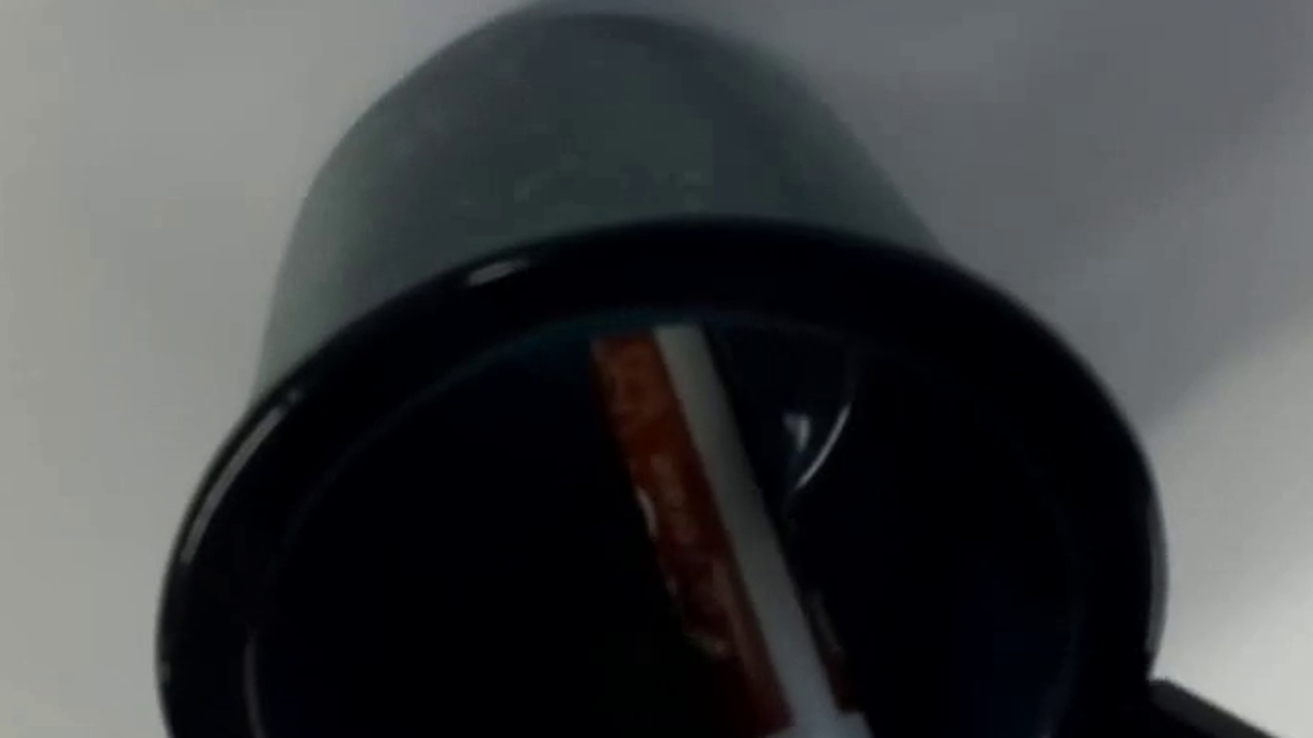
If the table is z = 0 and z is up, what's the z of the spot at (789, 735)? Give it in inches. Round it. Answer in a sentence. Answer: Measured up from the table, the spot at (789, 735) is at 3 in.
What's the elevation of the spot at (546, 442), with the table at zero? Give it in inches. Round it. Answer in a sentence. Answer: Measured up from the table, the spot at (546, 442) is at 1 in.
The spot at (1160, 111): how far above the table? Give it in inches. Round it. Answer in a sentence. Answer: Measured up from the table, the spot at (1160, 111) is at 0 in.
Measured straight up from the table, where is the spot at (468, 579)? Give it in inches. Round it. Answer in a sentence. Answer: The spot at (468, 579) is 2 in above the table.
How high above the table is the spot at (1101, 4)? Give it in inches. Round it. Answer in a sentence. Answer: The spot at (1101, 4) is 0 in above the table.
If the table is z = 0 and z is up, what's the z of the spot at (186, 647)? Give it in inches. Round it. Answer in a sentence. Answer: Measured up from the table, the spot at (186, 647) is at 4 in.
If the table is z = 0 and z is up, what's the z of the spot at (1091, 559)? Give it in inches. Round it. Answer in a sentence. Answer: Relative to the table, the height of the spot at (1091, 559) is 3 in.
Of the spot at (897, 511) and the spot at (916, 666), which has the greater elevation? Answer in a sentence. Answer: Of the spot at (897, 511) and the spot at (916, 666), the spot at (916, 666) is higher.
